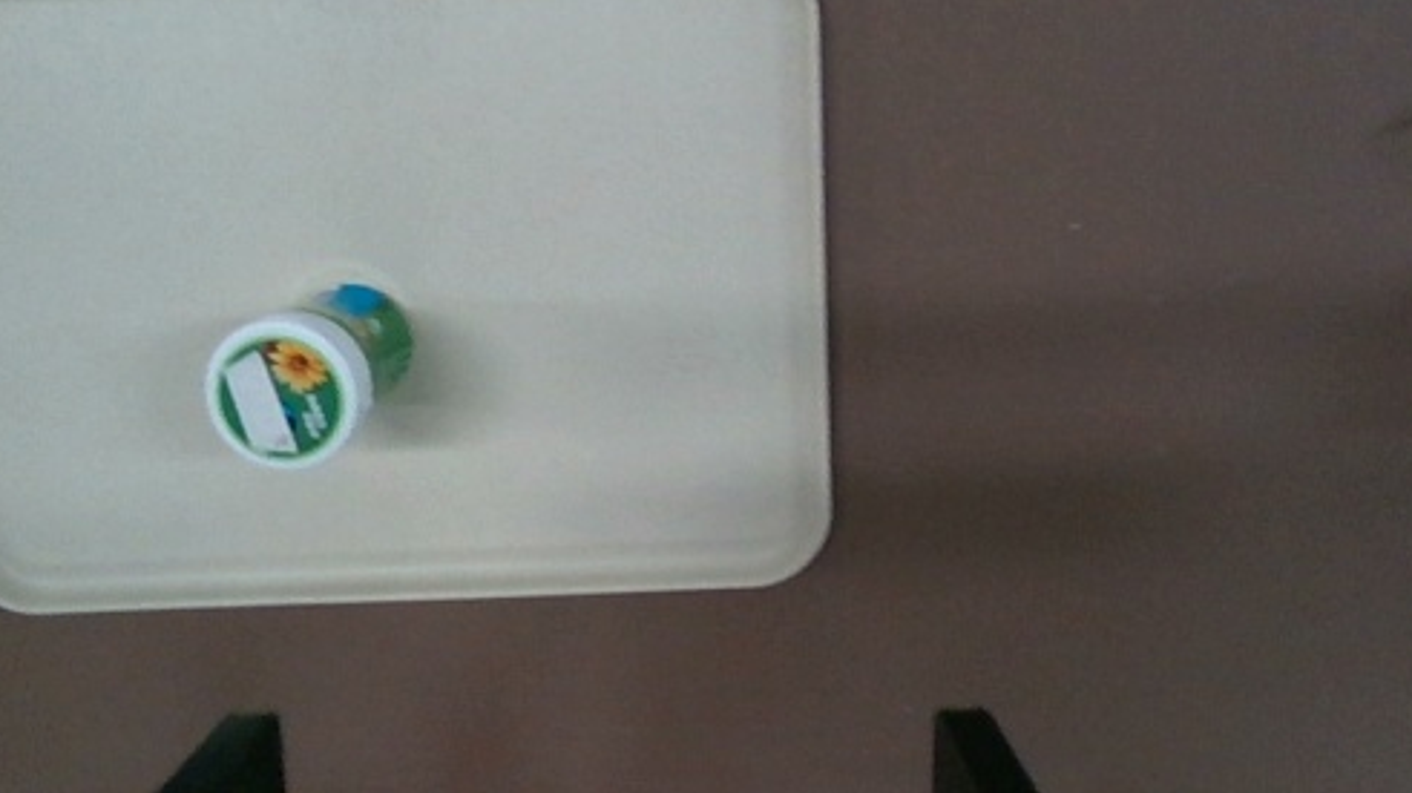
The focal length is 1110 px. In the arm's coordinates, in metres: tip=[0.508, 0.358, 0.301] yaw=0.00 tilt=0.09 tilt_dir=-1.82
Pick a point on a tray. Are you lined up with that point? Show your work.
Tray: pixel (582, 136)
Spot straight below the gripper: (678, 310)
Gap right in the image ≈ -0.036 m
Gap up in the image ≈ 0.071 m
Image right, in the arm's axes = (cos(yaw), sin(yaw)) = (cos(0.00), sin(0.00)) = (1.000, 0.000)
Image up, in the arm's axes = (-sin(yaw), cos(yaw)) = (0.000, 1.000)
Move = gap right × image right + gap up × image up = -0.036 × (1.000, 0.000) + 0.071 × (0.000, 1.000) = (-0.036, 0.071) m
New position = tip + move = (0.508, 0.358) + (-0.036, 0.071) = (0.472, 0.429) m
Distance to move = √((-0.036)² + 0.071²) = 0.080 m
Lined up (within 0.02 m)? 0.080 ≥ 0.02, so no
